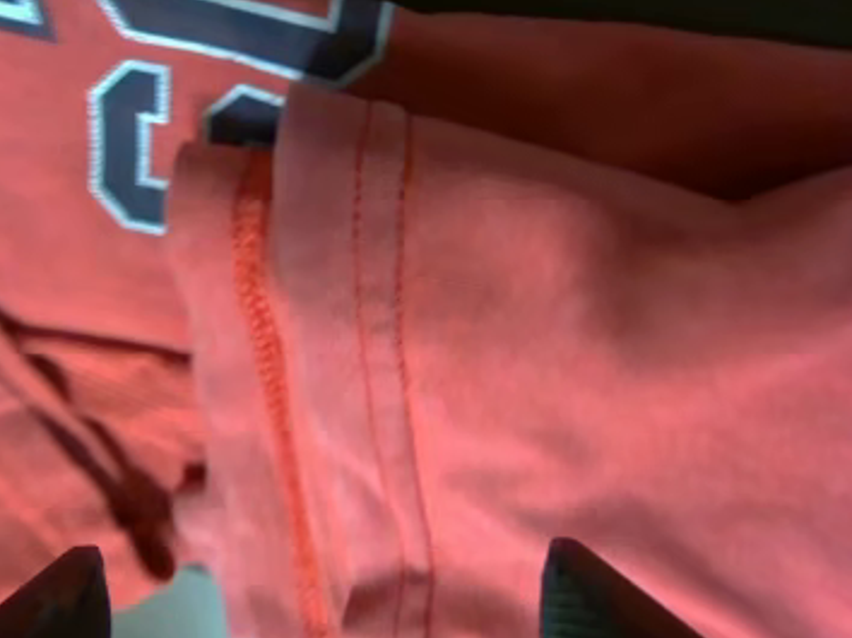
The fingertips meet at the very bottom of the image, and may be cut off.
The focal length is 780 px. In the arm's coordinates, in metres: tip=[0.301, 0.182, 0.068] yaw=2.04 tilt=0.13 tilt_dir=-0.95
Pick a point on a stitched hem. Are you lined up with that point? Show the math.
Stitched hem: at (306, 376)
Where the gripper would land: (348, 440)
Error right in the picture ≈ -0.007 m
Error up in the picture ≈ 0.011 m
Picture right, in the arm's axes = (cos(yaw), sin(yaw)) = (cos(2.04), sin(2.04)) = (-0.452, 0.892)
Picture up, in the arm's axes = (-sin(yaw), cos(yaw)) = (-0.892, -0.452)
Move = error right · picture right + error up · picture up = -0.007 · (-0.452, 0.892) + 0.011 · (-0.892, -0.452) = (-0.007, -0.011) m
New position = tip + move = (0.301, 0.182) + (-0.007, -0.011) = (0.294, 0.171) m
Distance to move = √((-0.007)² + (-0.011)²) = 0.013 m
Lined up (within 0.02 m)? 0.013 < 0.02, so yes
